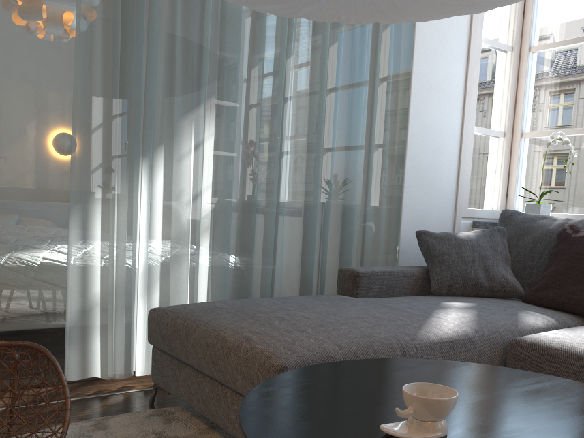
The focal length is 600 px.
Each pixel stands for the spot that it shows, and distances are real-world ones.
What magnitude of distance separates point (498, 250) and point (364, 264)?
27.7 inches

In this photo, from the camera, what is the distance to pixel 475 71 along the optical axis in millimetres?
3705

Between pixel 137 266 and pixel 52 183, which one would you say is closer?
pixel 52 183

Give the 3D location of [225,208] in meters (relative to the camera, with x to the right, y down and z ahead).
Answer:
(-0.30, -0.05, 2.79)

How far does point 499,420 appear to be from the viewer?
103 centimetres

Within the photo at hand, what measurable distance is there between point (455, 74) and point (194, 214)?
6.09ft

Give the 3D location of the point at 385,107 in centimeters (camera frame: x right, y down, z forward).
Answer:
(50, -59, 331)

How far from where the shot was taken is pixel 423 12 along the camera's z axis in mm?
1942

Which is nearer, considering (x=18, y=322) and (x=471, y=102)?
(x=18, y=322)

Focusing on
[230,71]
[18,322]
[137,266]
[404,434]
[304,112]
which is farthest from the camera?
[304,112]

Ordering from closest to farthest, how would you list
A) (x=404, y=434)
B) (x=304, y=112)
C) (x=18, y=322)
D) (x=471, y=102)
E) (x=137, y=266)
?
(x=404, y=434), (x=18, y=322), (x=137, y=266), (x=304, y=112), (x=471, y=102)

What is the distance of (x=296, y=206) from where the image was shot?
301 cm

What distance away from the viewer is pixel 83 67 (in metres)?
2.42

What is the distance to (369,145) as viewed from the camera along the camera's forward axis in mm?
3260

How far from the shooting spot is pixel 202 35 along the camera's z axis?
106 inches

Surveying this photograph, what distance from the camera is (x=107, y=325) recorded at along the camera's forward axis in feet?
8.19

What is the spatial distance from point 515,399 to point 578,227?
6.39 ft

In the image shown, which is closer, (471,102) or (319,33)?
(319,33)

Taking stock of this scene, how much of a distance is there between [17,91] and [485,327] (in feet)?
6.32

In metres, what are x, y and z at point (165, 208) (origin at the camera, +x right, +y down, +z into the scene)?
(-0.54, -0.04, 2.62)

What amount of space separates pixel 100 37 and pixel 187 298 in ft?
3.67

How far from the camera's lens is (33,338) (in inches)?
91.9

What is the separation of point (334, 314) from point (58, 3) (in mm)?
1547
